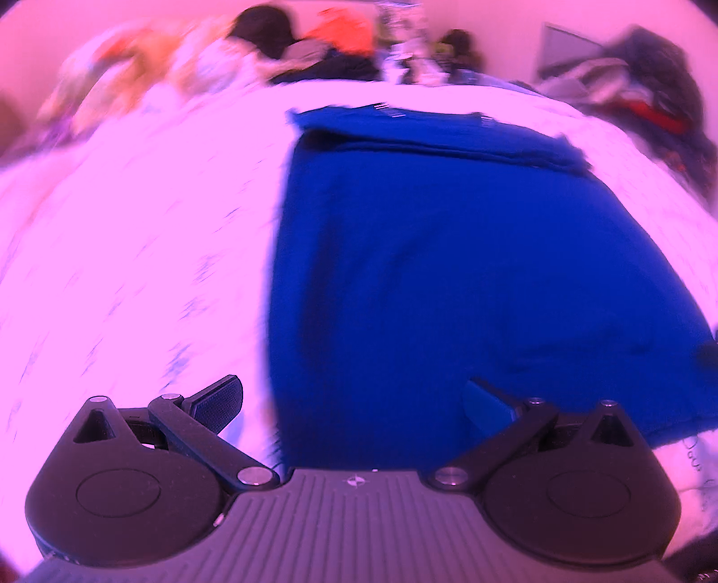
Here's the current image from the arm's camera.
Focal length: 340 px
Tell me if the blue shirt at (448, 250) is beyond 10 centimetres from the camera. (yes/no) Yes.
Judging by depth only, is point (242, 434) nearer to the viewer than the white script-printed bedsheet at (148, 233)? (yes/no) Yes.
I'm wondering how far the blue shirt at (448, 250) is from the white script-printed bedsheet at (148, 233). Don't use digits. Twenty-four centimetres.
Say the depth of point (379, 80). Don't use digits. Seventy-five centimetres.
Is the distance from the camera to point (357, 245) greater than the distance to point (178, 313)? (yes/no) Yes.
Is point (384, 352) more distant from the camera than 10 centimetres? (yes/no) Yes.
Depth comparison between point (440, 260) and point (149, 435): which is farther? Point (440, 260).
